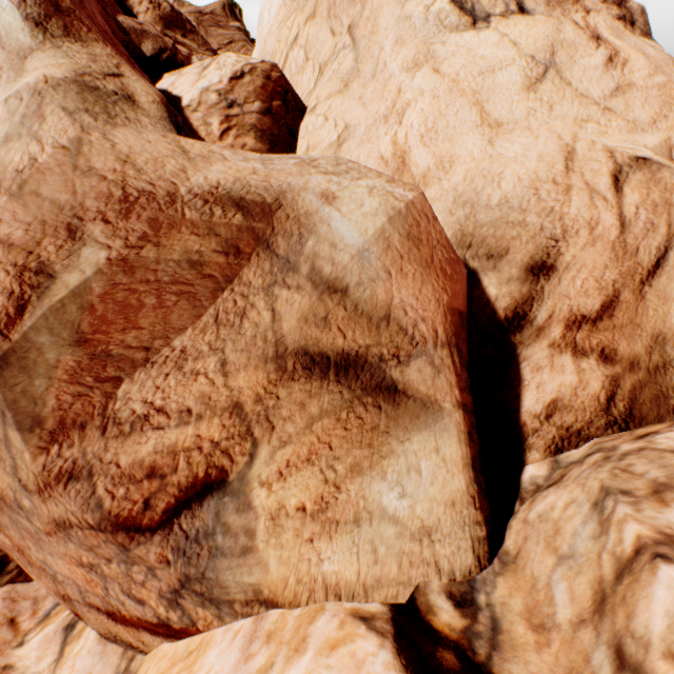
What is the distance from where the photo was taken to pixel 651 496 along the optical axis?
2.91 m

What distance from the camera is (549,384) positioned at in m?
4.80

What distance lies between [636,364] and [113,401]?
667 cm

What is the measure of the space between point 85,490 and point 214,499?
50.9 inches

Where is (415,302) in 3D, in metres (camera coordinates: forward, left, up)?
(3.98, -0.93, 0.40)

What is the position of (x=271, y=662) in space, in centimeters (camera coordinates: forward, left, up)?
(290, 57, -281)

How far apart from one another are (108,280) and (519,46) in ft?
27.3

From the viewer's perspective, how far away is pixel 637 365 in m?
4.66

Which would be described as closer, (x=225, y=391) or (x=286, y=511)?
(x=286, y=511)

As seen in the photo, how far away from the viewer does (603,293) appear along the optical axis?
477 centimetres

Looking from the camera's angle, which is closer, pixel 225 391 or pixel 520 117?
pixel 225 391

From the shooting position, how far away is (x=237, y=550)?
3520 millimetres

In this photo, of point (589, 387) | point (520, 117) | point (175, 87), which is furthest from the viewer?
point (175, 87)

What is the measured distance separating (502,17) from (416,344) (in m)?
7.48

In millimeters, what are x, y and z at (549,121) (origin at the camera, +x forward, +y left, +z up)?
(6098, -3840, 3897)

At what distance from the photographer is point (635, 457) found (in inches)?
139

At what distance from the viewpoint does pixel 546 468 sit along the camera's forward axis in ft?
15.8

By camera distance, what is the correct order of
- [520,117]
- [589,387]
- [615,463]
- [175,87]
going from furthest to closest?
[175,87], [520,117], [589,387], [615,463]

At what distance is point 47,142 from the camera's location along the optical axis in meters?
3.59

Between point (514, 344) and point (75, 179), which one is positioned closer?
point (75, 179)

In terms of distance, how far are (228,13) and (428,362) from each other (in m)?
40.6

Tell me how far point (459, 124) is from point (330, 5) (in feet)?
19.9

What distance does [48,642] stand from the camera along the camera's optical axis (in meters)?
4.80
